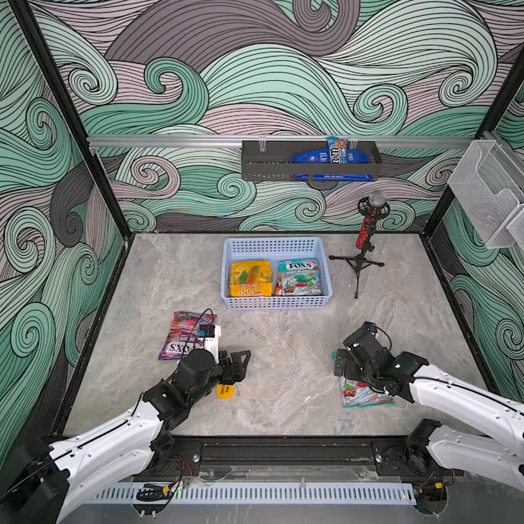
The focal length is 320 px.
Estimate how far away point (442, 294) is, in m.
1.060
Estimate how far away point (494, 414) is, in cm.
46.9
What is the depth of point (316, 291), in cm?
101.1
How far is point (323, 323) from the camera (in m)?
0.990
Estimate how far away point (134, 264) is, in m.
1.141
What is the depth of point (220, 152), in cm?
102.6
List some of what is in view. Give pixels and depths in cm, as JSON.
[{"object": "white slotted cable duct", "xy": [398, 494], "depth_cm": 70.7}, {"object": "blue package on shelf", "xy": [309, 156], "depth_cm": 95.0}, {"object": "small snack packet on shelf", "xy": [338, 146], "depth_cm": 92.9}, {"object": "red microphone on tripod", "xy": [375, 205], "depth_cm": 96.1}]
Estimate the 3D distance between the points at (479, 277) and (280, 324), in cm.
64.2
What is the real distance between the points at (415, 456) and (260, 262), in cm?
66.9
